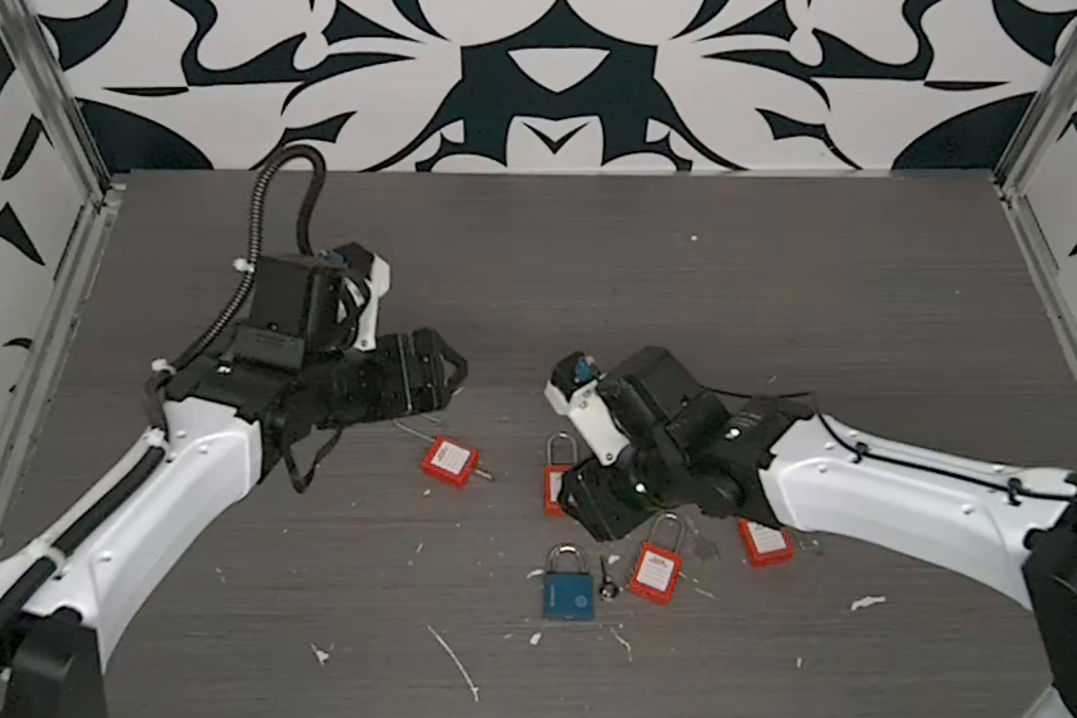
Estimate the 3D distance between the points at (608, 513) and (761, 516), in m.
0.172
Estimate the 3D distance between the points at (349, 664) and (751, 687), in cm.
35.8
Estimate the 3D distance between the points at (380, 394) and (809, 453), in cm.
33.6
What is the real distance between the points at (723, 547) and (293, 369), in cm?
47.7
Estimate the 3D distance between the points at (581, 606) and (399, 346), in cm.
30.8
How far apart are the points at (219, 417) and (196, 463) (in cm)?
3.9
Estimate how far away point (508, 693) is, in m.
0.845
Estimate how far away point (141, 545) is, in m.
0.503
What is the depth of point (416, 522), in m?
0.947
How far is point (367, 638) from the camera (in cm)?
87.8
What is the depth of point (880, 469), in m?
0.574
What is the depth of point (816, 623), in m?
0.881
